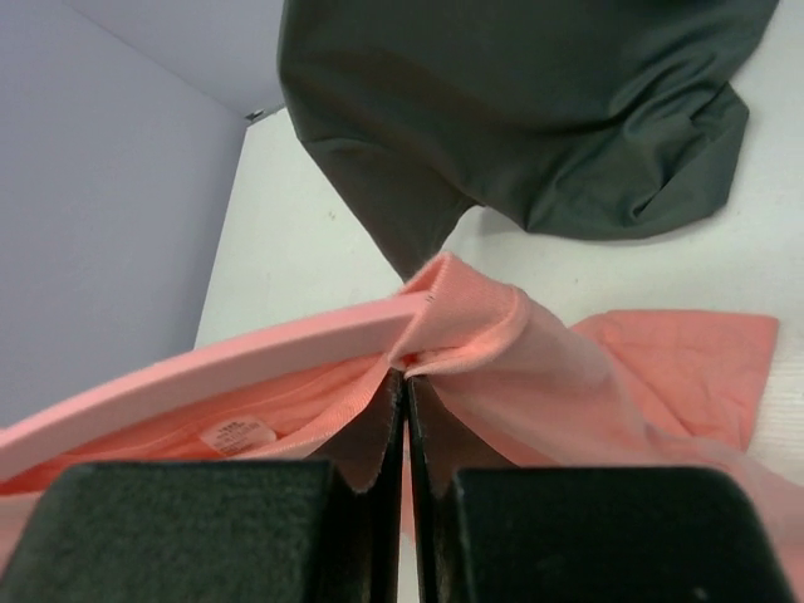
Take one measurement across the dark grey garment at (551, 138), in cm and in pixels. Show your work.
Physical span ≈ 31.0 cm
Edge pixels: (299, 138), (741, 138)
Span in pixels = 741 - 299 = 442 px
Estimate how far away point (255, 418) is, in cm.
16.4
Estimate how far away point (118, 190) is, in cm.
78.4
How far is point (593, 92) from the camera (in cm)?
38.8
